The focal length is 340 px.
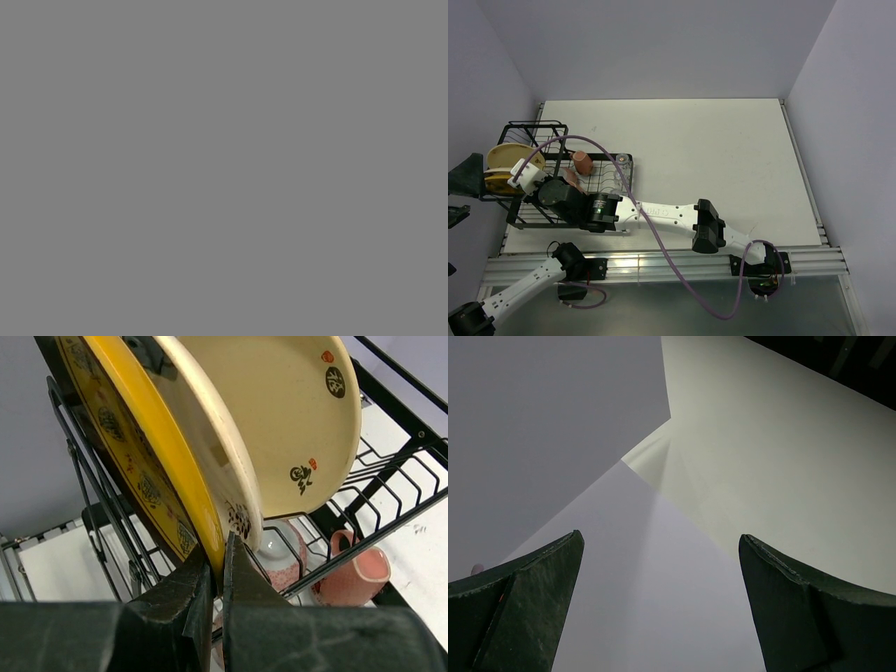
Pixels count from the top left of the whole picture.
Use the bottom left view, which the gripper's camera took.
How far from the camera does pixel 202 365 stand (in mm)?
240

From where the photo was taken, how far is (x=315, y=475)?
21.9 centimetres

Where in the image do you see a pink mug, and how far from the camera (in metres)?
[357, 572], 0.354 metres

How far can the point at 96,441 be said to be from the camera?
213 mm

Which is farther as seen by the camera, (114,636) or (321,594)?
(321,594)

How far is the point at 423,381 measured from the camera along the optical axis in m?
0.608

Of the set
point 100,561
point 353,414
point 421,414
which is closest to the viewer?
point 353,414

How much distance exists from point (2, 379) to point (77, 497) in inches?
8.04

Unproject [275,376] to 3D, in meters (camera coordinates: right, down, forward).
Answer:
(0.032, -0.080, 0.212)

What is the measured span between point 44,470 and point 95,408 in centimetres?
25.6

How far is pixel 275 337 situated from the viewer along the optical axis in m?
0.199

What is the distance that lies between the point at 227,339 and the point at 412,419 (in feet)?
0.601

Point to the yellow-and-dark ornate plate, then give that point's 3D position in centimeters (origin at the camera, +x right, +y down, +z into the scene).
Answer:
(122, 424), at (-5.3, -4.2, 17.9)

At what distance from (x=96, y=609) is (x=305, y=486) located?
0.205 m

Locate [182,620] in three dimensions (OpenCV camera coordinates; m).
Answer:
(-0.008, 0.021, 0.063)

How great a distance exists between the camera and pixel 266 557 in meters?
0.386

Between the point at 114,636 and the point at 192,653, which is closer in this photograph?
the point at 114,636

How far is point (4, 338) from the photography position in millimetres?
268

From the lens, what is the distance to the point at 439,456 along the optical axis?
0.282m
